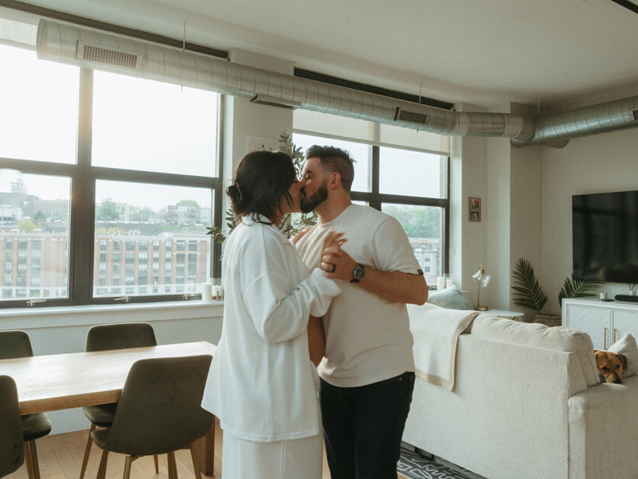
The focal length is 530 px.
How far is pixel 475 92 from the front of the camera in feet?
20.1

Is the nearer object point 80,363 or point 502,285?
point 80,363

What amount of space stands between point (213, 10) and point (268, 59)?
3.36ft

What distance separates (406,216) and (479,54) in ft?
7.22

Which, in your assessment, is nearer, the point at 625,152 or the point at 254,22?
the point at 254,22

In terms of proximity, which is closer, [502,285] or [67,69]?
[67,69]

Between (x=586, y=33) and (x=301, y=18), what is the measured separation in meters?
2.37

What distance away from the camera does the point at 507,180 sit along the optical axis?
256 inches

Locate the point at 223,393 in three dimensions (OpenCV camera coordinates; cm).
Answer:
(-27, 44, 154)

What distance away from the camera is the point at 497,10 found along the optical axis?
393 cm

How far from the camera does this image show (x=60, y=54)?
3701 millimetres

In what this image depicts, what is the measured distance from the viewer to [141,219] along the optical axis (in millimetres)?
4754

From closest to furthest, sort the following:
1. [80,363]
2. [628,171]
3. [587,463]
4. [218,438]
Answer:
[587,463] → [80,363] → [218,438] → [628,171]

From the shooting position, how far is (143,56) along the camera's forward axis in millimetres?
3941

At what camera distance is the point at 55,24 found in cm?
365

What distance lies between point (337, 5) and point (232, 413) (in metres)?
3.34

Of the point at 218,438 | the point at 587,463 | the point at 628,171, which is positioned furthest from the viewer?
the point at 628,171

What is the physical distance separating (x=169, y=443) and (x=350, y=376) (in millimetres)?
1133

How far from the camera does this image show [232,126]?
493 cm

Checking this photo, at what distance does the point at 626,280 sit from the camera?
581 centimetres

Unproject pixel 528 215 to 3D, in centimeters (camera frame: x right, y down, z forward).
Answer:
(267, -30, 667)

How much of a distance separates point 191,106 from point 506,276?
4177 mm

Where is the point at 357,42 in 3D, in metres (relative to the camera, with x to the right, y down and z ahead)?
(0.34, -1.74, 4.68)
